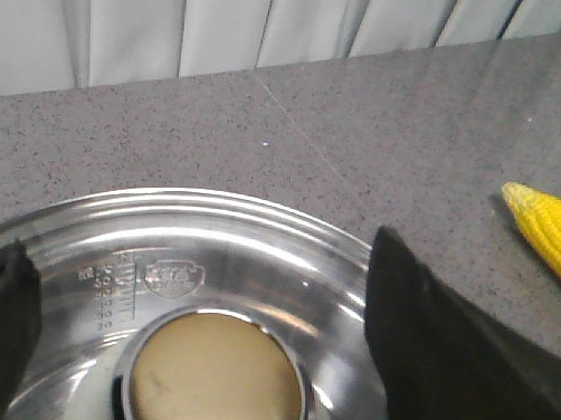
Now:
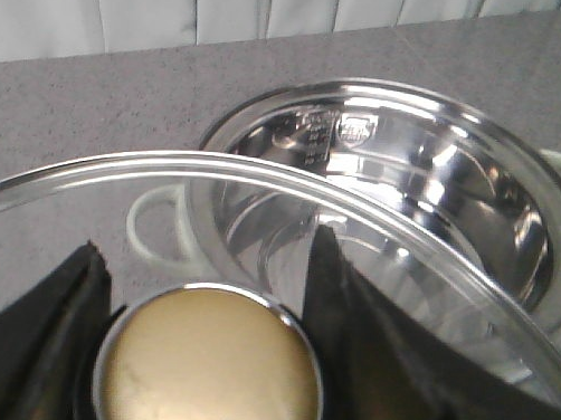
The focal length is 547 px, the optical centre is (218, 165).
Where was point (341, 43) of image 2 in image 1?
[188, 93]
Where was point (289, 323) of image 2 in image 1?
moved
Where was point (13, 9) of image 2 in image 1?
out of view
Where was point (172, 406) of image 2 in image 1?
moved
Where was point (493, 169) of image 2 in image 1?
hidden
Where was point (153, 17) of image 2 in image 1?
out of view
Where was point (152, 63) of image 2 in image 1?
out of view
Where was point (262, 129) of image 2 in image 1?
out of view
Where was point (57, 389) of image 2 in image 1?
on the gripper
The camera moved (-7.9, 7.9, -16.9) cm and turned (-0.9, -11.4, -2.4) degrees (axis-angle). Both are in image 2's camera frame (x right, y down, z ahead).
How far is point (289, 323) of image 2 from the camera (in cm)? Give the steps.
Match in image 1: it moved, so can't triangulate
Depth ≈ 10.3 cm
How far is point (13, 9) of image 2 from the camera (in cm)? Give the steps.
Match in image 1: out of view, so can't triangulate
Depth ≈ 62.4 cm
